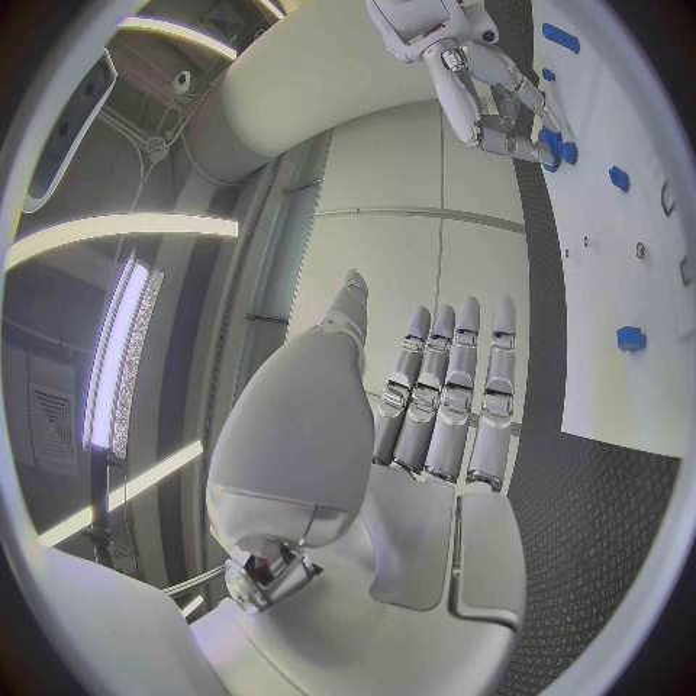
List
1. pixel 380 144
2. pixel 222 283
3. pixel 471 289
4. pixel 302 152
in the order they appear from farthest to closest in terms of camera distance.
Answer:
pixel 302 152 → pixel 222 283 → pixel 380 144 → pixel 471 289

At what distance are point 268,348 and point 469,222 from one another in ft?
5.97

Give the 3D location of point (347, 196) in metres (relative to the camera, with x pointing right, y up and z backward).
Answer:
(-0.028, 0.834, -1.201)

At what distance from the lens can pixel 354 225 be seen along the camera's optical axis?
45.65 inches

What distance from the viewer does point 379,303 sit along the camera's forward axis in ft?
3.44

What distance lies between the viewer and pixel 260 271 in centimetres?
196.7

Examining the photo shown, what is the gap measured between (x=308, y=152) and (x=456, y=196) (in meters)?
2.16

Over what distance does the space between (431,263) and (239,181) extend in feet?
6.98

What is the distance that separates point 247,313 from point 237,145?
4.242 ft

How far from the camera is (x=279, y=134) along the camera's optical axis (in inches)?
44.17

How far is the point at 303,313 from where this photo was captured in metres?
1.26

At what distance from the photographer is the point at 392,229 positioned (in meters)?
1.05

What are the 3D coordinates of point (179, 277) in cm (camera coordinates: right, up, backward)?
(-165.1, 55.5, -143.6)

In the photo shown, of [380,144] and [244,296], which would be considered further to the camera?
[244,296]

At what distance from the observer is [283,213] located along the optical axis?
2.06 meters

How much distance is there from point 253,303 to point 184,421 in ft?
3.91

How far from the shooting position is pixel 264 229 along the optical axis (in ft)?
6.19

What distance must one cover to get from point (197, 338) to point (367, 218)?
168.6 centimetres

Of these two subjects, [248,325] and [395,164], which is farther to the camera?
[248,325]

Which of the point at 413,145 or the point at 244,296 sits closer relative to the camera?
the point at 413,145

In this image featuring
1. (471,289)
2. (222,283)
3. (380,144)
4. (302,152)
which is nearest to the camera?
(471,289)

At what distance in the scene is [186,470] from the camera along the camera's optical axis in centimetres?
135.4

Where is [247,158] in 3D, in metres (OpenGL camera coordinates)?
(-0.954, 1.405, -1.354)
